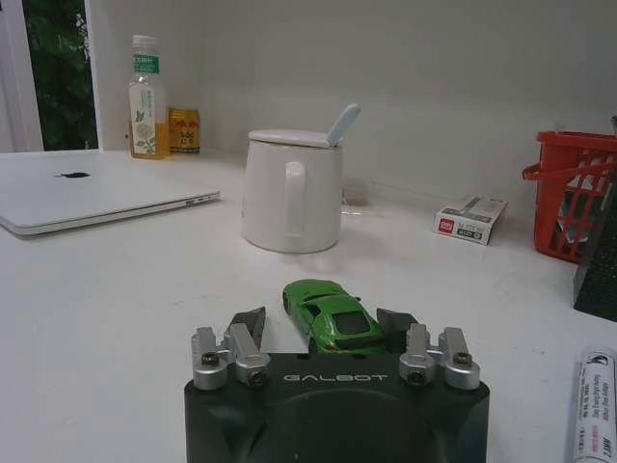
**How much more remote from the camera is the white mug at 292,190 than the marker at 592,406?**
4.4 inches

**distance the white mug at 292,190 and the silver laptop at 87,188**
10.9 inches

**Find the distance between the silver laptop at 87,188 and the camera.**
16.6 inches

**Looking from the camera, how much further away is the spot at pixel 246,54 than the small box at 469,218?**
14.5 inches

